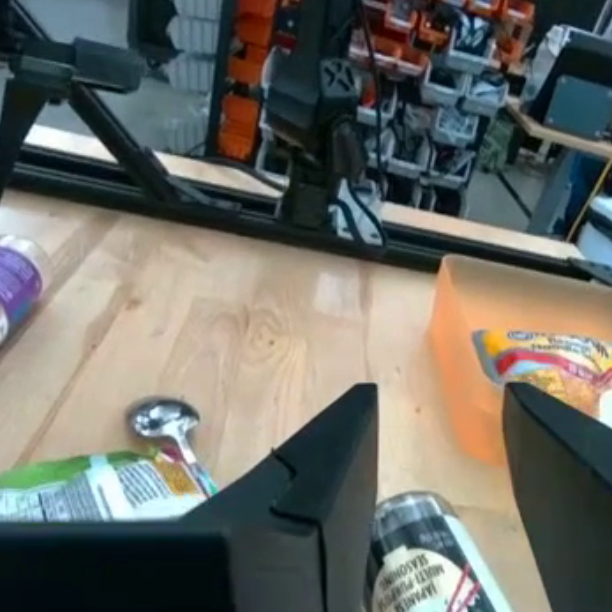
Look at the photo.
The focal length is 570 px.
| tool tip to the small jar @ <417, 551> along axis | 9.5 cm |
